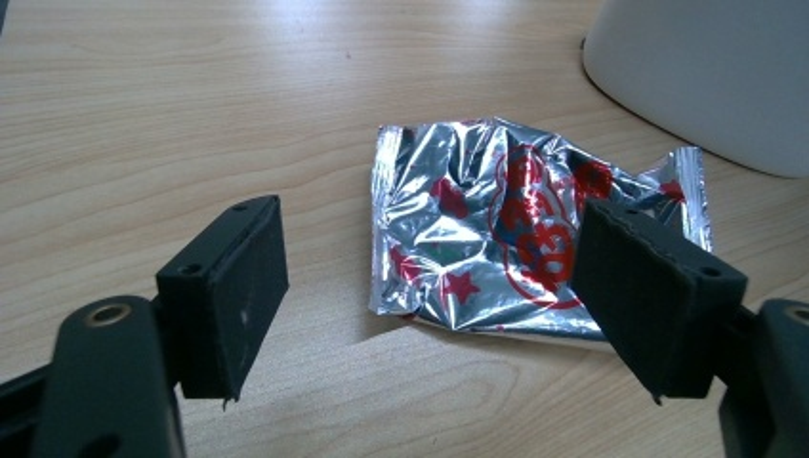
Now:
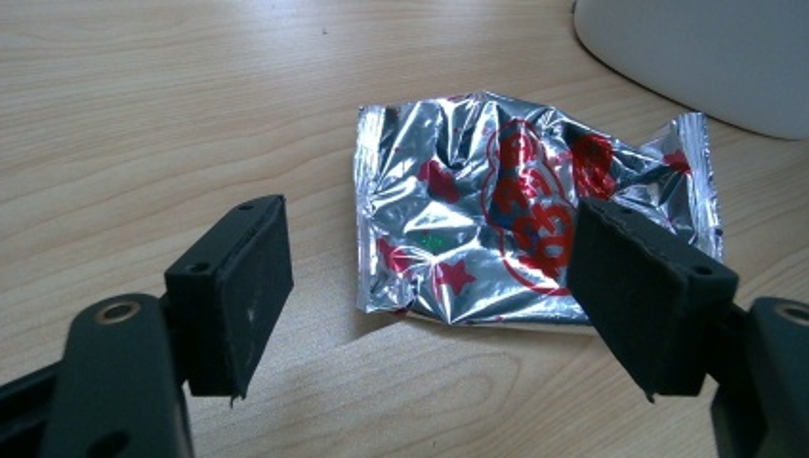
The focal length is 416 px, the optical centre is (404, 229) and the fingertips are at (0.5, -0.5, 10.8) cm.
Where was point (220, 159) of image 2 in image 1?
[247, 167]
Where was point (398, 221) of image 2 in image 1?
[410, 232]
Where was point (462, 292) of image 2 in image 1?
[467, 302]
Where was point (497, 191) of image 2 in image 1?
[503, 210]
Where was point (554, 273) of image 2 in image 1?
[553, 288]
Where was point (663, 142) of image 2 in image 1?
[659, 172]
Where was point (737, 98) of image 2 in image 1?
[734, 135]
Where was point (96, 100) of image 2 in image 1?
[135, 108]
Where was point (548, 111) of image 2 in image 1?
[554, 138]
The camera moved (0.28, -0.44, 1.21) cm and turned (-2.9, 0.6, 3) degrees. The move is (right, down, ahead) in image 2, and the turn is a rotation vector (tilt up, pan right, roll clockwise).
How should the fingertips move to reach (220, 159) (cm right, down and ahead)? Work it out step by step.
In image 1: (247, 167)
Lens distortion: small
Corrected for the turn = (247, 167) rotated by (2.9, -0.6, -3) degrees = (237, 154)
Shift in x = 237 − 220 = 17 px
Pixels from centre = 237 − 404 = -167 px
Depth = (focal length × move right − pixels from centre × move ahead) ÷ shift = (416 × 0.28 − (-167) × 1.21) ÷ 17 = (116.48 − (-202.07)) ÷ 17 = 318.55 ÷ 17 = 18.7 cm
Right of the camera = (x − centre x) × depth ÷ focal length = (220 − 404) × 18.7 ÷ 416 = -8.3 cm
Down from the camera = (y − centre y) × depth ÷ focal length = (159 − 229) × 18.7 ÷ 416 = -3.1 cm
Offset = (right, down, depth) − fingertips = (-8.3, -3.1, 18.7) − (0.5, -0.5, 10.8) = (-8.8, -2.6, 7.9) cm
Between the fingers? no
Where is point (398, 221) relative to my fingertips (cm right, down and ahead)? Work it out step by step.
In image 1: (410, 232)
Lens distortion: small
Corrected for the turn = (410, 232) rotated by (2.9, -0.6, -3) degrees = (405, 211)
Shift in y = 211 − 221 = -10 px
Pixels from centre = 211 − 229 = -18 px
Depth = (focal length × move down − pixels from centre × move ahead) ÷ shift = (416 × (-0.44) − (-18) × 1.21) ÷ (-10) = (-183.04 − (-21.78)) ÷ (-10) = -161.26 ÷ (-10) = 16.1 cm
Right of the camera = (x − centre x) × depth ÷ focal length = (398 − 404) × 16.1 ÷ 416 = -0.2 cm
Down from the camera = (y − centre y) × depth ÷ focal length = (221 − 229) × 16.1 ÷ 416 = -0.3 cm
Offset = (right, down, depth) − fingertips = (-0.2, -0.3, 16.1) − (0.5, -0.5, 10.8) = (-0.7, 0.2, 5.3) cm
Between the fingers? no
